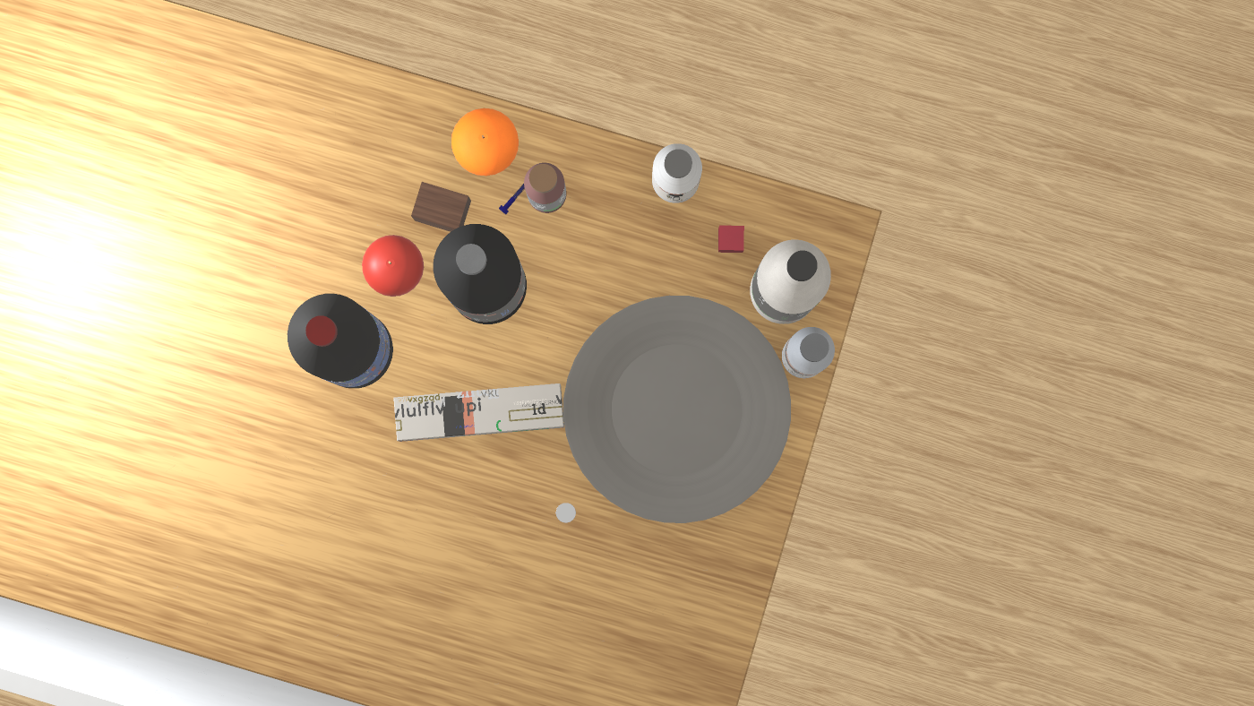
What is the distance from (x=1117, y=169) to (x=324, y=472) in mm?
1448

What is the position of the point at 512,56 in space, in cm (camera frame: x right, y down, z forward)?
(-16.9, -43.9, 371.8)

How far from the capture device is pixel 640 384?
281.6 centimetres

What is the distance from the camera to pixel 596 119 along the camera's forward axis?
146.15 inches

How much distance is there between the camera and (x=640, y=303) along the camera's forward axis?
2.803 metres

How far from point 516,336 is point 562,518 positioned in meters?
0.211

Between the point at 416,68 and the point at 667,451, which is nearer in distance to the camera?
the point at 667,451

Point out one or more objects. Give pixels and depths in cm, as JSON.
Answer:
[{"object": "box", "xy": [478, 412], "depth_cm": 277.9}, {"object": "block", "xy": [441, 207], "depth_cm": 278.2}]

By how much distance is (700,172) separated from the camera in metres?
2.737

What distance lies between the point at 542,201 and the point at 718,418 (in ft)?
1.048

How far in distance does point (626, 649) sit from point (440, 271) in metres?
0.508

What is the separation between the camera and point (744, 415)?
281.3cm

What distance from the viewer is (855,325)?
369.4cm

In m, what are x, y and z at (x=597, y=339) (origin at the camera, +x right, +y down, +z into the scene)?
(-0.033, -0.015, 2.803)

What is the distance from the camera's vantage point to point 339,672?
110.25 inches

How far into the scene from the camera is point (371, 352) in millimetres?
2609

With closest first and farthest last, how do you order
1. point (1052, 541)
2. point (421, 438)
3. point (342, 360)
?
1. point (342, 360)
2. point (421, 438)
3. point (1052, 541)

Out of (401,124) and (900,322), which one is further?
(900,322)
